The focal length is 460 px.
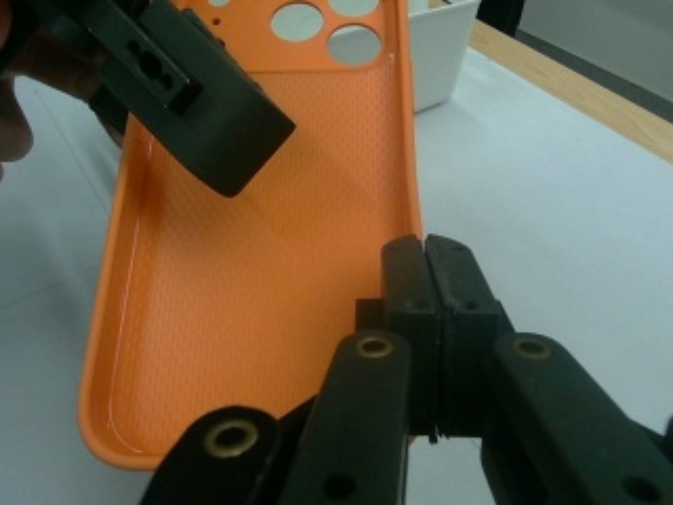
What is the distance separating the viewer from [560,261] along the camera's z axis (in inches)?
11.64

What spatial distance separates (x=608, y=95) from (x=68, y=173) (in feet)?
1.68

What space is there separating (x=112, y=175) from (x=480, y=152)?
28.4 centimetres

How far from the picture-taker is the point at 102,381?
13.2 centimetres

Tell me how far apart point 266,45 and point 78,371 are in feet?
0.64

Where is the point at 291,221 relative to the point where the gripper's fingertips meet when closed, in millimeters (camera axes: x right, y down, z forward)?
(-36, -18, 59)

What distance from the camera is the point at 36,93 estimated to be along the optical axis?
414 mm

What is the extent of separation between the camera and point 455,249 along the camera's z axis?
11.0 centimetres

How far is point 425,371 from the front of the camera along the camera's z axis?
78 millimetres

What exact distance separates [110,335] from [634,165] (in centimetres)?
39.7

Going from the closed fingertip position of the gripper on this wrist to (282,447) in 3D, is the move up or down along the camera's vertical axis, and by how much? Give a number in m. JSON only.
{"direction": "down", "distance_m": 0.018}

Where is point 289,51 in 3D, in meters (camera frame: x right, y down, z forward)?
(-0.017, -0.075, 0.172)

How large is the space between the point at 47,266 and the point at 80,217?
0.136 feet

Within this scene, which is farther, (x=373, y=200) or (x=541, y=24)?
(x=541, y=24)

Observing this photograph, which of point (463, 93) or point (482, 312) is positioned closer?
point (482, 312)

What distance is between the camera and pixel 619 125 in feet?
1.40

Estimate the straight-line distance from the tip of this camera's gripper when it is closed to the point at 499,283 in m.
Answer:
0.20

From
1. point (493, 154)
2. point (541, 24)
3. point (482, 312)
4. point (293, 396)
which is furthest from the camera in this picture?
point (541, 24)

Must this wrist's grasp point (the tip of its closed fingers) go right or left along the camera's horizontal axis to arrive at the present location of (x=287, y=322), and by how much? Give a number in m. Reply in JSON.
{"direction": "left", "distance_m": 0.036}

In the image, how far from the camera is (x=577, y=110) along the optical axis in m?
0.41

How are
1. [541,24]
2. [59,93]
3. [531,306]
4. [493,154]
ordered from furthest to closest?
[541,24]
[59,93]
[493,154]
[531,306]

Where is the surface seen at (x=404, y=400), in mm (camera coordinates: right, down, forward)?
(9, 20, 60)

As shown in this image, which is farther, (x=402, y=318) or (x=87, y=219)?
(x=87, y=219)

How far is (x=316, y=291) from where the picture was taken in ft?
0.53

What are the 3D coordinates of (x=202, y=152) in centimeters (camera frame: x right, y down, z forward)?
(-3.8, -2.9, 13.6)

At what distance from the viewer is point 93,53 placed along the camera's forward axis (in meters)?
0.14

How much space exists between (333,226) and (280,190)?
0.03 m
